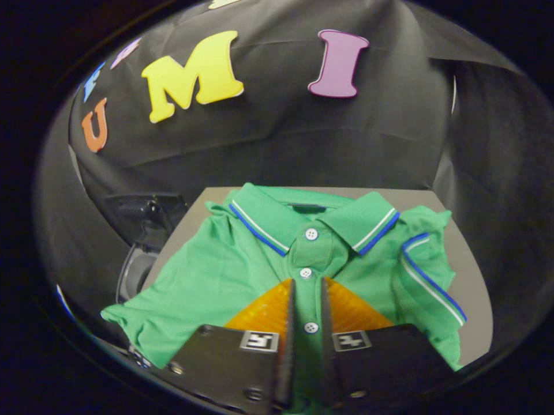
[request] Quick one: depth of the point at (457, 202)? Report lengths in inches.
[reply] About 13.6 inches.
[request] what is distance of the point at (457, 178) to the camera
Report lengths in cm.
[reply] It's roughly 33.8 centimetres from the lens.
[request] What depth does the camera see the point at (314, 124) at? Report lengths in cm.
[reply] 51.0 centimetres, roughly.
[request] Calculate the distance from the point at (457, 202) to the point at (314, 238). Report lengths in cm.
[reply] 53.1 centimetres
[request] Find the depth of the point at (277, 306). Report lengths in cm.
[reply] 10.1 centimetres, roughly.
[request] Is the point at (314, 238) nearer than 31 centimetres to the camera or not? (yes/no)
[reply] Yes.
